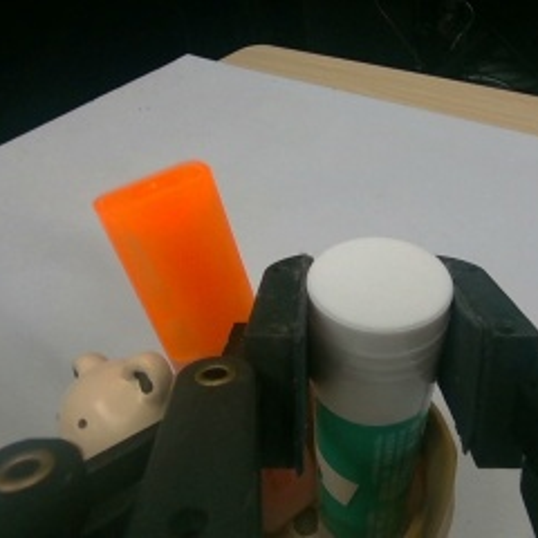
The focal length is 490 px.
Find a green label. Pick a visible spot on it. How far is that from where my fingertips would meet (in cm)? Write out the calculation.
Where the fingertips would meet: pixel (367, 296), depth ≈ 11.2 cm
Green label: pixel (366, 453), depth ≈ 9.7 cm
Forward = object depth - fingertip depth = 9.7 - 11.2 = -1.5 cm
Right of the fingertips ≈ -0.1 cm
Down from the fingertips ≈ 3.1 cm
Straight-line distance = √(forward² + right² + down²) = √((-1.5)² + (-0.1)² + 3.1²) = 3.4 cm
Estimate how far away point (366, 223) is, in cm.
28.5
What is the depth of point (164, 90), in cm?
45.8
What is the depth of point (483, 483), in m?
0.173
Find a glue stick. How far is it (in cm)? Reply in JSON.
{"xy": [377, 281], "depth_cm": 9.0}
